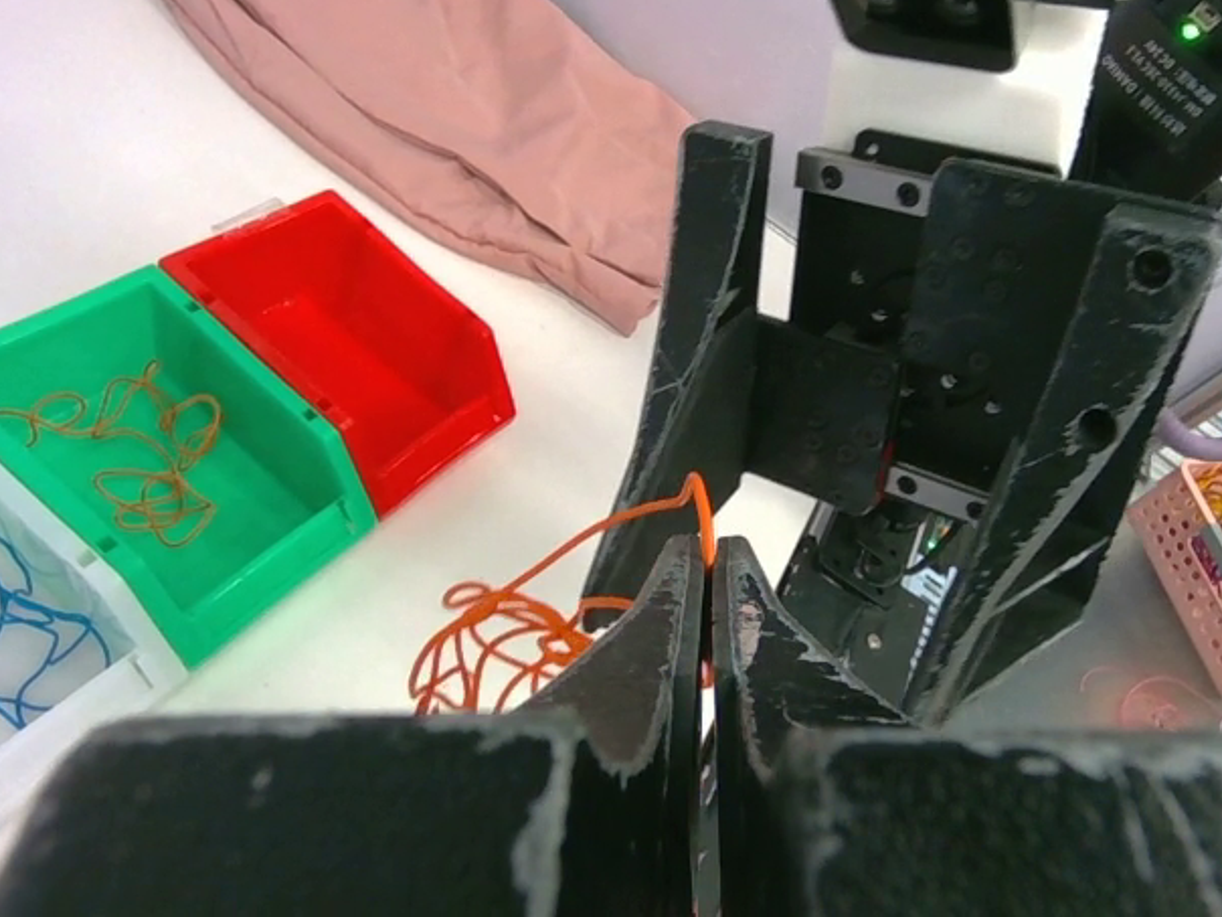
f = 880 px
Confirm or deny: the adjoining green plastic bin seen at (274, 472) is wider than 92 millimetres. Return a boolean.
true
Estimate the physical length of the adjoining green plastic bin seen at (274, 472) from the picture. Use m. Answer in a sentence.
Measured end to end, the adjoining green plastic bin seen at (274, 472) is approximately 0.18 metres.
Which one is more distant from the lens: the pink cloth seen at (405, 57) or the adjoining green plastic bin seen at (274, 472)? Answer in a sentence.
Between the pink cloth seen at (405, 57) and the adjoining green plastic bin seen at (274, 472), the object deeper in the scene is the pink cloth.
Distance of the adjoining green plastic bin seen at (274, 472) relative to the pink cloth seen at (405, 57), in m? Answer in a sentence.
Between the pink cloth seen at (405, 57) and the adjoining green plastic bin seen at (274, 472), the distance is 0.41 metres.
